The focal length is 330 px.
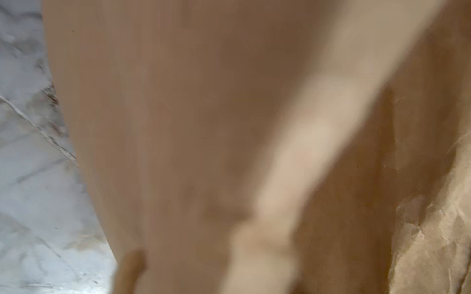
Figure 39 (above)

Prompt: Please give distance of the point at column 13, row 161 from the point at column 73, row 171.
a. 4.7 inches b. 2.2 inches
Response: b. 2.2 inches

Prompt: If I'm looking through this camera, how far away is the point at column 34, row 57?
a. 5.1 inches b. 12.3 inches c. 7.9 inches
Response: b. 12.3 inches

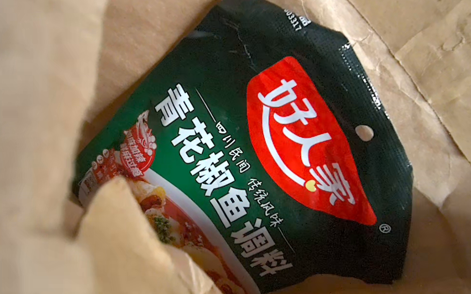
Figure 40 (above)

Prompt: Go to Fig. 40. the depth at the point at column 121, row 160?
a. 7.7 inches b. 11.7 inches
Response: a. 7.7 inches

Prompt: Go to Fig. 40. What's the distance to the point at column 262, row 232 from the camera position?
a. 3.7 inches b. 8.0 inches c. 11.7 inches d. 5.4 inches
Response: b. 8.0 inches

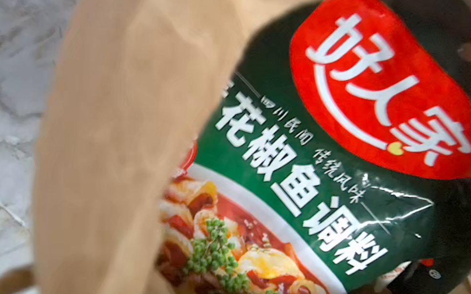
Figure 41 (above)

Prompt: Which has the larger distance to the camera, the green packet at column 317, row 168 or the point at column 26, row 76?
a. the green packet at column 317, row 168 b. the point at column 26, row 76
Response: b. the point at column 26, row 76

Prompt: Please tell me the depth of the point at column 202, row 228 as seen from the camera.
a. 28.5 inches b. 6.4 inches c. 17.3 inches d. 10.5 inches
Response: b. 6.4 inches

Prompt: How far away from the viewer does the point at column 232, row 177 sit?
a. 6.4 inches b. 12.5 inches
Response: a. 6.4 inches

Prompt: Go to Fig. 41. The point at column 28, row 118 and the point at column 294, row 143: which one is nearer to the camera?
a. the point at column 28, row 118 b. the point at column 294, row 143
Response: b. the point at column 294, row 143

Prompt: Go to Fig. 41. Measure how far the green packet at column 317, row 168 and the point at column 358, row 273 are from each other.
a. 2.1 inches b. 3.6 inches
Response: a. 2.1 inches

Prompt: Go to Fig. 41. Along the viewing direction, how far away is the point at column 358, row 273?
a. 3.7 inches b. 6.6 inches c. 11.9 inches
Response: b. 6.6 inches

